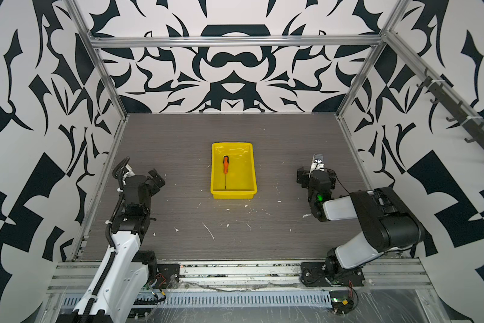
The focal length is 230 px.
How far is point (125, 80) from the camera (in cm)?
111.8
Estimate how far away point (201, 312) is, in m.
0.694
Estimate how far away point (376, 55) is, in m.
0.987
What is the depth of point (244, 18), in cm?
90.2
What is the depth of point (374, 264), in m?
0.784
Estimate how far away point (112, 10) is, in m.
0.870
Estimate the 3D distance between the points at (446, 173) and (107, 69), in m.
1.335
